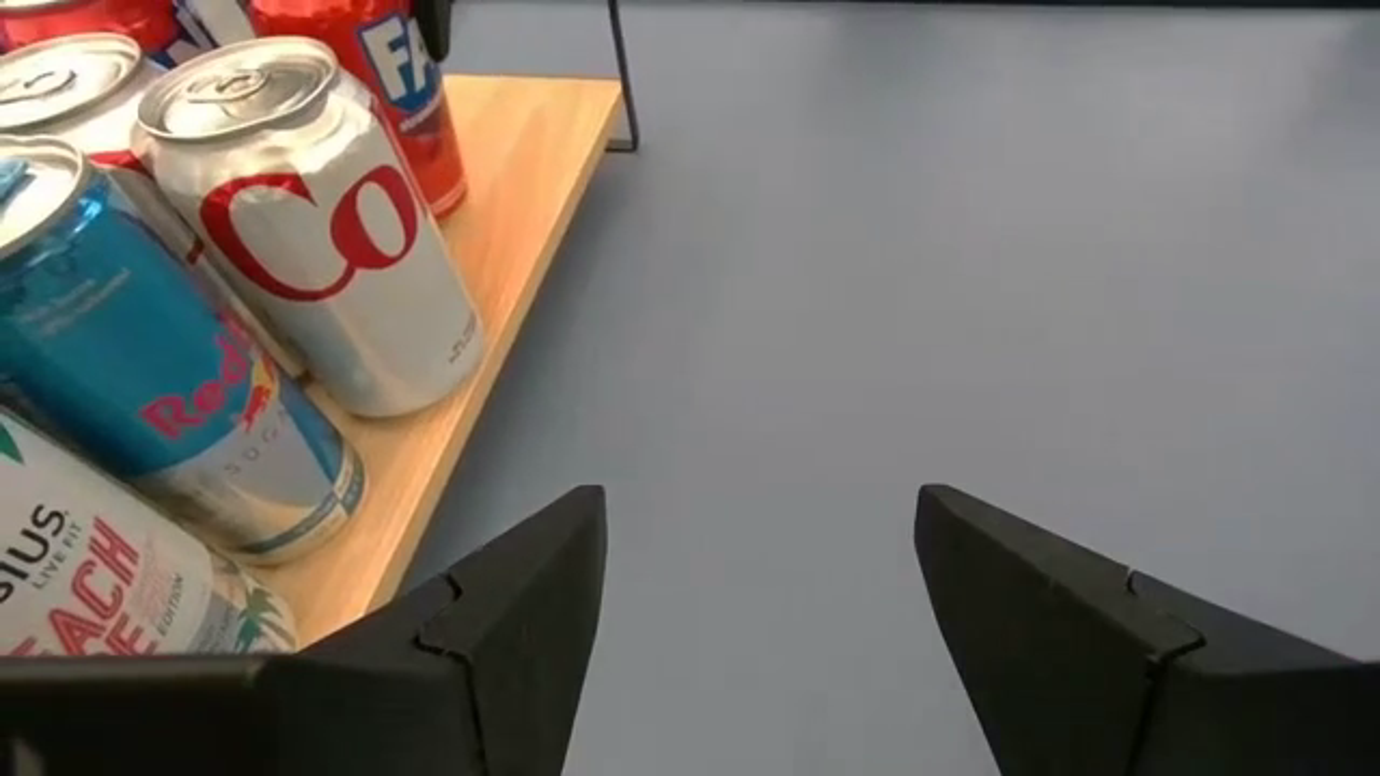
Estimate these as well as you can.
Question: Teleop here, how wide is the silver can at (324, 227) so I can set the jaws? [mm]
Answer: approximately 64 millimeters

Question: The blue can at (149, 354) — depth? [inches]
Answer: approximately 6.5 inches

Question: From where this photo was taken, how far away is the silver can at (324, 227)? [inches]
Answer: approximately 7.9 inches

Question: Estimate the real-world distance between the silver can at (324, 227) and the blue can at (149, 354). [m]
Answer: approximately 0.057 meters

